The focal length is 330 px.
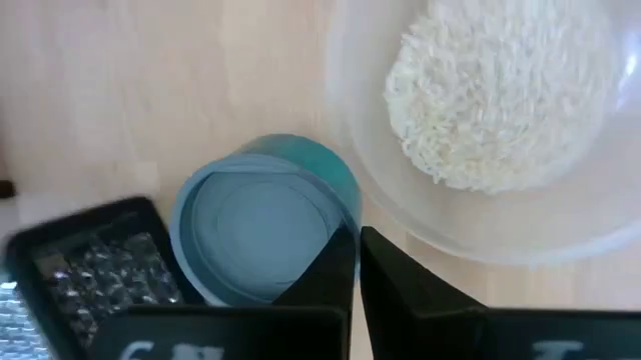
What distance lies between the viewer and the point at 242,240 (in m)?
0.12

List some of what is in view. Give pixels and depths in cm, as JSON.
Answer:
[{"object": "teal cup", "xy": [266, 225], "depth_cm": 12.0}]

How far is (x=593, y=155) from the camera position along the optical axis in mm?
146

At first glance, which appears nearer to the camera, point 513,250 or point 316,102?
point 513,250

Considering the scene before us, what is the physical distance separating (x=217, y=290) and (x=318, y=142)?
93 millimetres

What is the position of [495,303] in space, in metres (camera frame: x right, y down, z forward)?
(0.099, 0.070, 0.186)

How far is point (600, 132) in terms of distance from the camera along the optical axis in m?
0.14

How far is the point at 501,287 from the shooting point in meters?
0.18

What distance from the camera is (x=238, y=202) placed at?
118 millimetres

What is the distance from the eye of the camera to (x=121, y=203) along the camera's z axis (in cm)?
16.9

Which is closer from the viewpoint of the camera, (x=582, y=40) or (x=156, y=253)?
(x=582, y=40)

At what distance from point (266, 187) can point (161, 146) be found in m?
0.10

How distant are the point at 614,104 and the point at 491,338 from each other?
0.16 metres

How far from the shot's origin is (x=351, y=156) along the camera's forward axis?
17.0 cm

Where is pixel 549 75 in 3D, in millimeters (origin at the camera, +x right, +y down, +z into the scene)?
(106, -51, 151)

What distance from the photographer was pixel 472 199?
16.3cm

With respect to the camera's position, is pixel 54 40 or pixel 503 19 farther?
pixel 54 40

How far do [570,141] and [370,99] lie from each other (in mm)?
97
